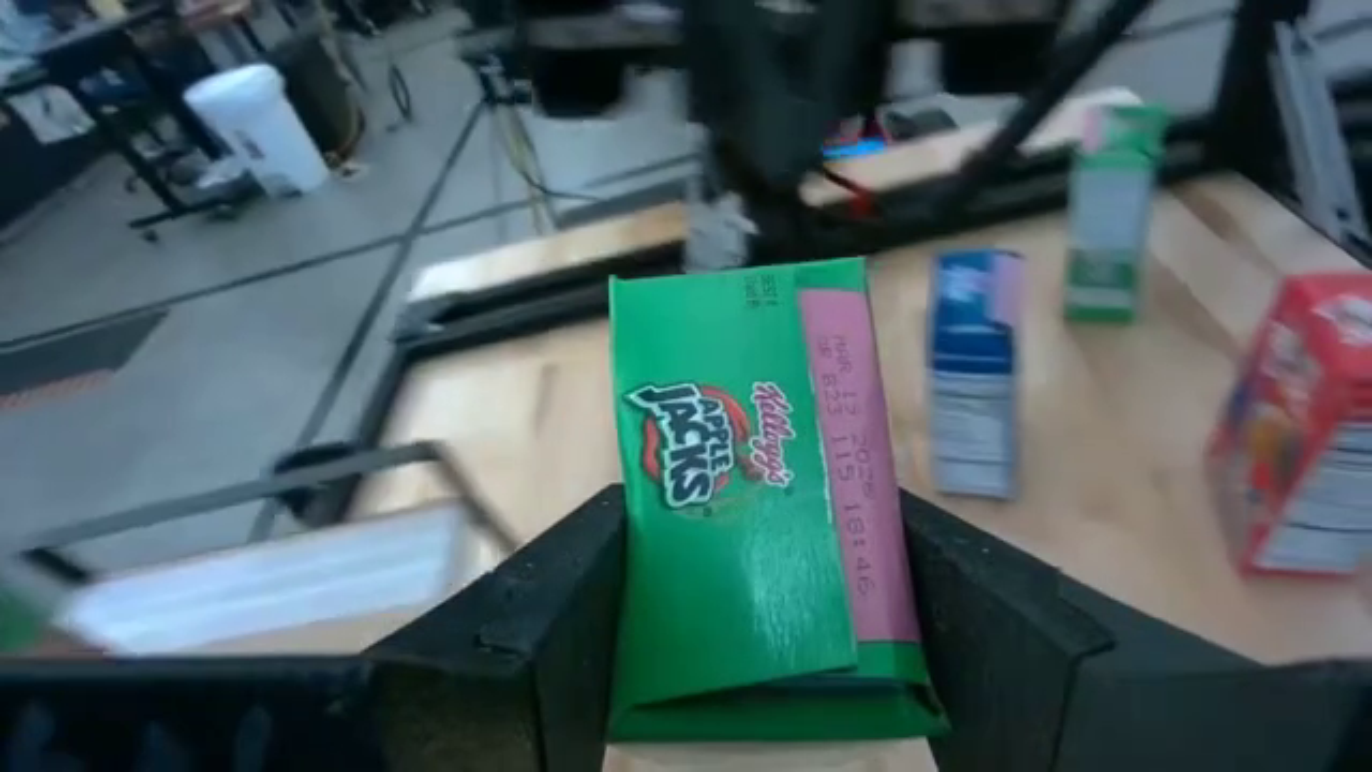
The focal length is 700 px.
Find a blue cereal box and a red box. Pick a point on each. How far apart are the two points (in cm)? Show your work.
Blue cereal box: pixel (978, 275), depth ≈ 34.6 cm
Red box: pixel (1289, 449), depth ≈ 28.7 cm
Offset in the image plane ≈ 13.4 cm
Depth offset = 34.6 − 28.7 = 5.9 cm
Distance = √(offset in the image plane² + depth offset²) = √(13.4² + 5.9²) = 14.6 cm
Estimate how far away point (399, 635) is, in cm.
6.3
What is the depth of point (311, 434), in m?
2.125
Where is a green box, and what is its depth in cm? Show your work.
Pixel: (1122, 142)
Opposite edges: (1092, 321), (1126, 105)
Size in the image = √((1126 − 1092)² + (321 − 105)²) = 219 px
Physical size ≈ 13.5 cm
Depth = focal length × physical size / size in the image = 700 × 13.5 / 219 = 43.2 cm
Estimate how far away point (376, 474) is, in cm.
55.2
